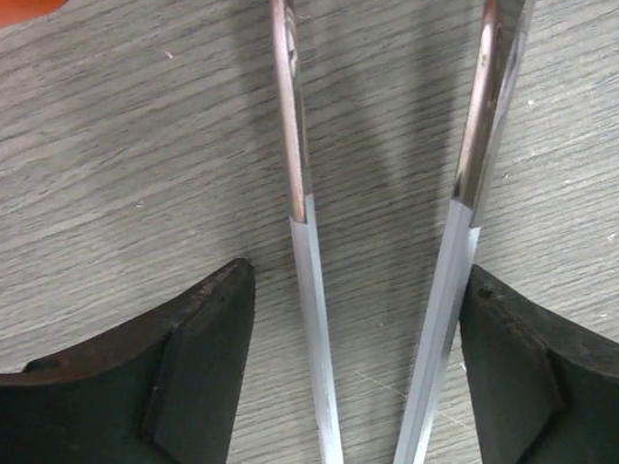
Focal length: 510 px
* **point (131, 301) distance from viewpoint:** 16.0 centimetres.
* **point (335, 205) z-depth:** 14.6 centimetres.
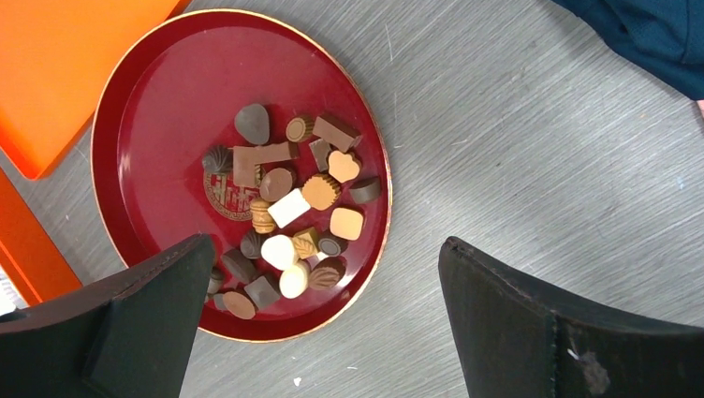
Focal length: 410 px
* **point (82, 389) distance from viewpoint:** 7.1 centimetres.
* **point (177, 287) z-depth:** 11.5 centimetres.
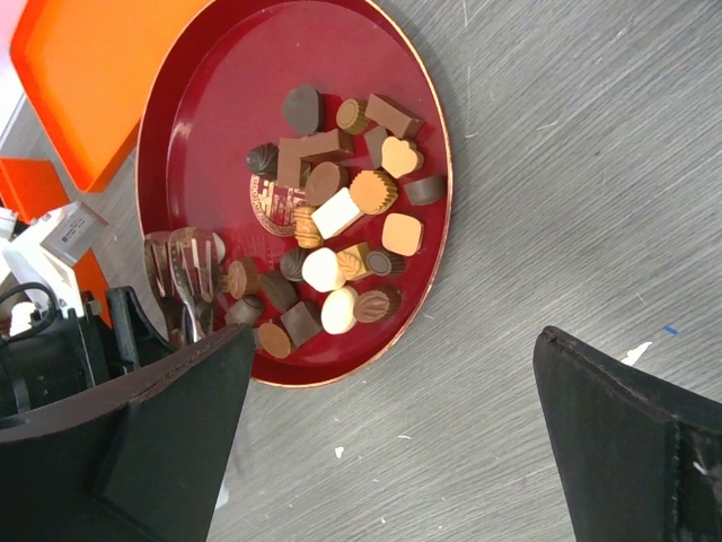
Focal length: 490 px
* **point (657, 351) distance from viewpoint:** 26.5 centimetres.
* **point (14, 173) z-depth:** 52.6 centimetres.
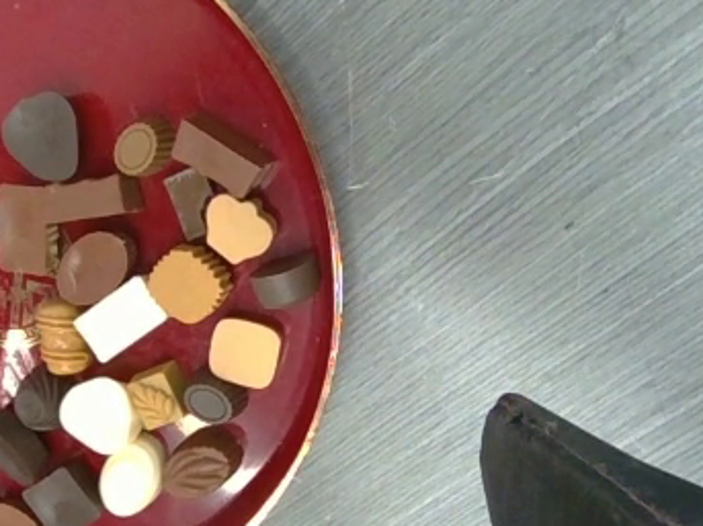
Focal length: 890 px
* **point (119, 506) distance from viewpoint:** 36.6 centimetres.
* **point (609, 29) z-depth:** 31.9 centimetres.
